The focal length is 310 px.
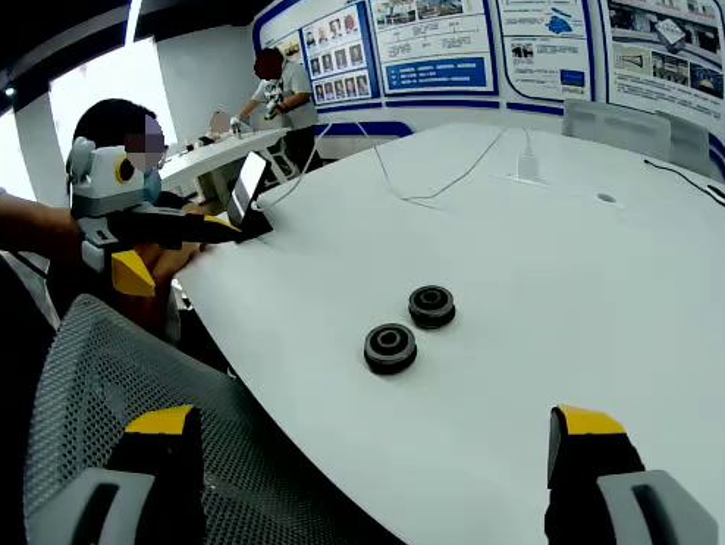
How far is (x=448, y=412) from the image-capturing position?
20.4 cm

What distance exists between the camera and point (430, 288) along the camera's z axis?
0.293 metres

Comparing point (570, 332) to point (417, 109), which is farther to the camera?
point (417, 109)

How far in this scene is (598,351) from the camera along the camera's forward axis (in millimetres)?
207

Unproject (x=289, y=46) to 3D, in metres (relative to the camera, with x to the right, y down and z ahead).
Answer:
(-0.944, -2.814, 3.062)

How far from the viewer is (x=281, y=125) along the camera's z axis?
2288 millimetres

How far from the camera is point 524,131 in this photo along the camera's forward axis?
36.70 inches

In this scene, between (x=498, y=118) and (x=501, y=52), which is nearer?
(x=501, y=52)

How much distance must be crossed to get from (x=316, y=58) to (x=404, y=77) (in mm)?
1265

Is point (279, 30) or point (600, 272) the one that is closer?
point (600, 272)

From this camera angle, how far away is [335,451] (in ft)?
0.629

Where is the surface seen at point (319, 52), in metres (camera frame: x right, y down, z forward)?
(-0.513, -2.458, 2.826)

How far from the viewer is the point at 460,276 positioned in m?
0.330

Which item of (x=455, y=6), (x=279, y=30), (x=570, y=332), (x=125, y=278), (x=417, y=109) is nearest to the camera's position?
(x=125, y=278)

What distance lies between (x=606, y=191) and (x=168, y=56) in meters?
4.855

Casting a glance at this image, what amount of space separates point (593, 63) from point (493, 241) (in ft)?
6.704

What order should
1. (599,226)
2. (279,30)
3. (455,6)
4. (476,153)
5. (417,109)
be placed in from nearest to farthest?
(599,226) < (476,153) < (455,6) < (417,109) < (279,30)

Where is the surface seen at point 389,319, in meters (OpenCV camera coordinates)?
(0.026, 0.045, 0.296)

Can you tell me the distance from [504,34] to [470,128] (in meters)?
1.378

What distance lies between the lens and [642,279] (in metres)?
0.257

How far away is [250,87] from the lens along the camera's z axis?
374.6 centimetres

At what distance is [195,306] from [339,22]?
3305mm

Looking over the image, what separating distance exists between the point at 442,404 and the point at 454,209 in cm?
34.0
